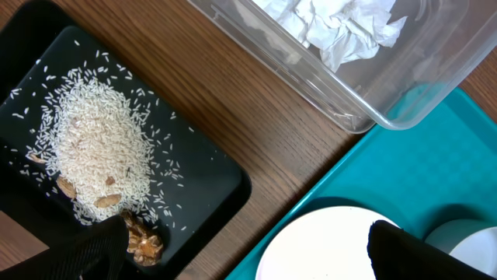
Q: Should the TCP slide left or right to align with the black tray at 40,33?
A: left
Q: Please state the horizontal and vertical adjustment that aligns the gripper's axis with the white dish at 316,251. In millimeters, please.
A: right 78mm / down 172mm
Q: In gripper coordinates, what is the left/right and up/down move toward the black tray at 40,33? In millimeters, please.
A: left 210mm / up 58mm
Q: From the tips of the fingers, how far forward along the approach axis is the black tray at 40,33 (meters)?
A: 0.201m
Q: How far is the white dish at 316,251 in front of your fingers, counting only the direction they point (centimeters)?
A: 13.6cm
